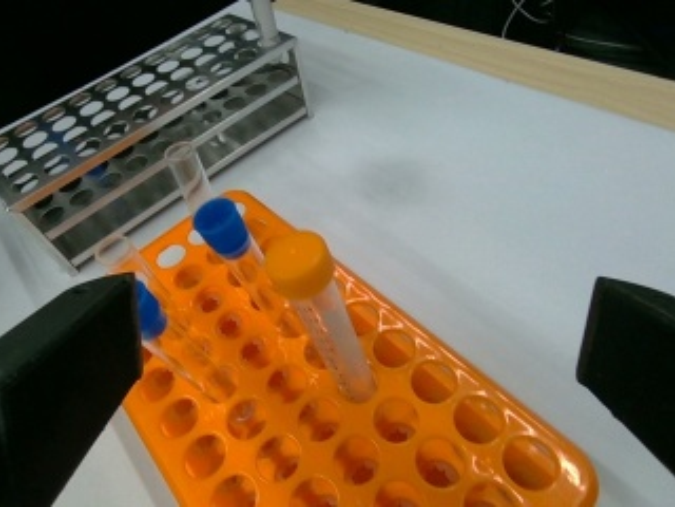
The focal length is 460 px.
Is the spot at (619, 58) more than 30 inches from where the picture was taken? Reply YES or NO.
YES
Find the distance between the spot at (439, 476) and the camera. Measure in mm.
Approx. 176 millimetres
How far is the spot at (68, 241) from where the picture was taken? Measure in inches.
Approx. 12.8 inches
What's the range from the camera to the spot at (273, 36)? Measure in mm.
Approx. 359 millimetres
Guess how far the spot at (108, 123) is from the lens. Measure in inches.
Approx. 12.7 inches
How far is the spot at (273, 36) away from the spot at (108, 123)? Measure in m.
Approx. 0.143 metres
